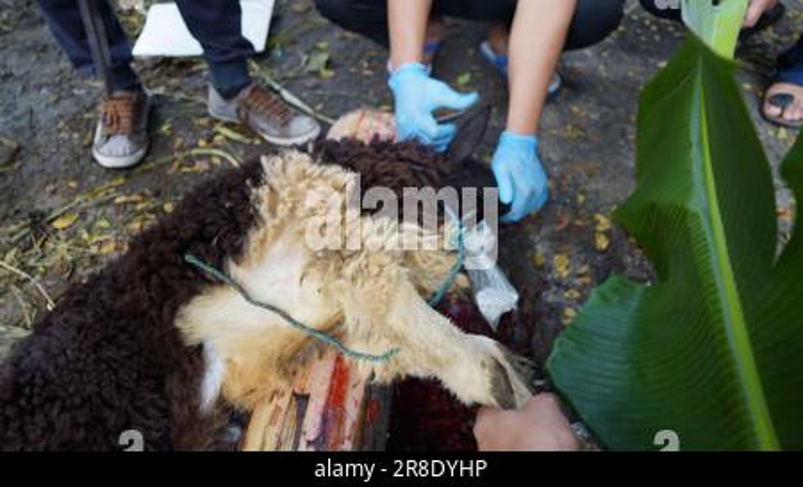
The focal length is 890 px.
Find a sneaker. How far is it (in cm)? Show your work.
Position in the image: (264, 116)
Opposite edges: (209, 95), (320, 132)
Span in the image = √((320 − 209)² + (132 − 95)²) = 117 px
Physical span ≈ 26.9 cm
Distance = focal length × physical span / span in the image = 890 × 26.9 / 117 = 204.6 cm
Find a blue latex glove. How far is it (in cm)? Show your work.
Position in the image: (520, 175)
Opposite edges: (514, 134), (523, 216)
Span in the image = √((523 − 514)² + (216 − 134)²) = 82 px
Physical span ≈ 15.5 cm
Distance = focal length × physical span / span in the image = 890 × 15.5 / 82 = 168.2 cm
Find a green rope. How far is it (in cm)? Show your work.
Position in the image: (320, 334)
Opposite edges: (184, 259), (438, 302)
Span in the image = √((438 − 184)² + (302 − 259)²) = 258 px
Physical span ≈ 32.4 cm
Distance = focal length × physical span / span in the image = 890 × 32.4 / 258 = 111.8 cm
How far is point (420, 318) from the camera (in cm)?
112.0
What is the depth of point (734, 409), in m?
0.918
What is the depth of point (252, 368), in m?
1.138
